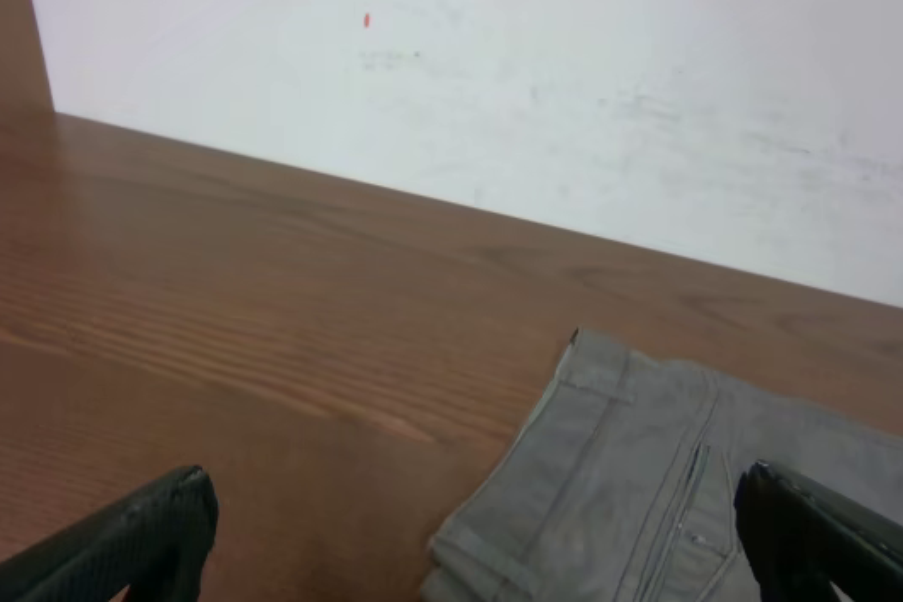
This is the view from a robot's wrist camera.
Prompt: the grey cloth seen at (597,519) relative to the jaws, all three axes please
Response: right 2.5 inches, down 6.5 inches, forward 5.6 inches

